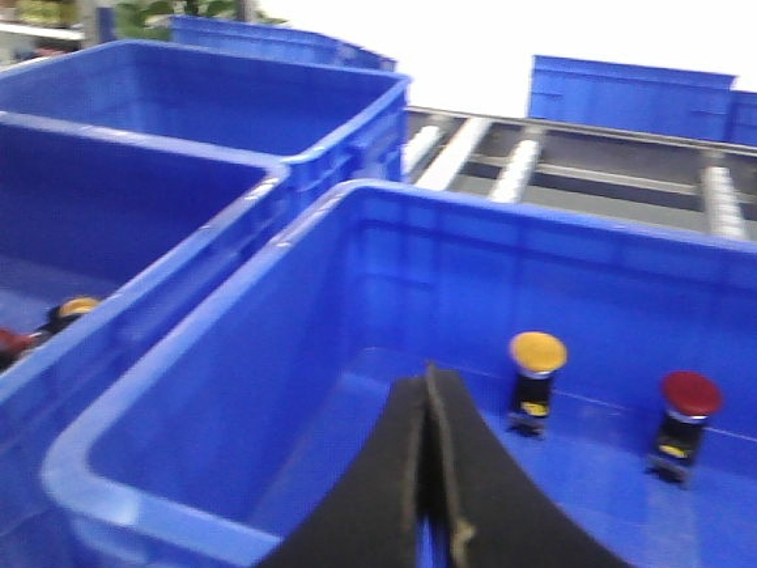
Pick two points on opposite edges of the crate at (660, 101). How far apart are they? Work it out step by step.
Real size ≈ 41.3 cm
Edge pixels: (530, 86), (728, 108)
Size in pixels = √((728 - 530)² + (108 - 86)²) = 199 px
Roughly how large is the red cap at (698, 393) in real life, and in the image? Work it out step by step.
Real size ≈ 3.7 cm
Edge pixels: (663, 393), (721, 393)
Size in pixels = 721 - 663 = 58 px
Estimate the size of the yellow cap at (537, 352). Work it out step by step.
Real size ≈ 3.9 cm
Edge pixels: (511, 352), (566, 352)
Size in pixels = 566 - 511 = 55 px
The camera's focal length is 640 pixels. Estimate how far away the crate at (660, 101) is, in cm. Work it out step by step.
Distance from the camera = focal length × real size / size in pixels = 640 × 41.3 / 199 = 132.8 cm
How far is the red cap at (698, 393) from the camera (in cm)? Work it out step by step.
Distance from the camera = focal length × real size / size in pixels = 640 × 3.7 / 58 = 40.8 cm
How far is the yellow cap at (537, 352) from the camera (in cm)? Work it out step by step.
Distance from the camera = focal length × real size / size in pixels = 640 × 3.9 / 55 = 45.4 cm
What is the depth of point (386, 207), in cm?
50.1
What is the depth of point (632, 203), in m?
1.112
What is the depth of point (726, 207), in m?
0.940
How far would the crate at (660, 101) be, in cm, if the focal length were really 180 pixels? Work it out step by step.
Distance from the camera = focal length × real size / size in pixels = 180 × 41.3 / 199 = 37.4 cm
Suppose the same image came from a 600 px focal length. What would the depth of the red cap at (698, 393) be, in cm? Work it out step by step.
Distance from the camera = focal length × real size / size in pixels = 600 × 3.7 / 58 = 38.3 cm
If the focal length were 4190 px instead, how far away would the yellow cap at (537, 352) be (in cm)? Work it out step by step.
Distance from the camera = focal length × real size / size in pixels = 4190 × 3.9 / 55 = 297.1 cm
